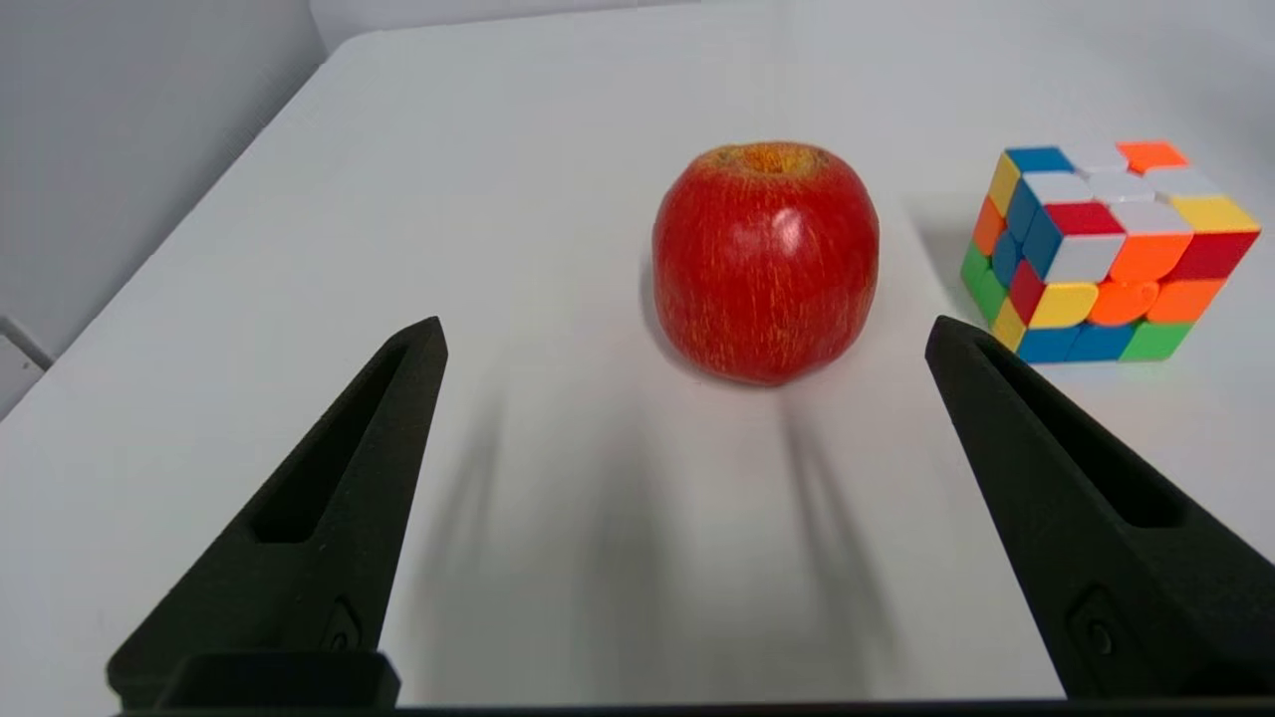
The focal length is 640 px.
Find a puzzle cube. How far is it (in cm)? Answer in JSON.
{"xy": [1113, 237], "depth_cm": 18.8}
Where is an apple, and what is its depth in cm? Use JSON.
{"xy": [763, 237], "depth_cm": 18.9}
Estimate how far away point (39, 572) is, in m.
0.195
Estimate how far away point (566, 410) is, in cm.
22.7
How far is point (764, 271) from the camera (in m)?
0.190
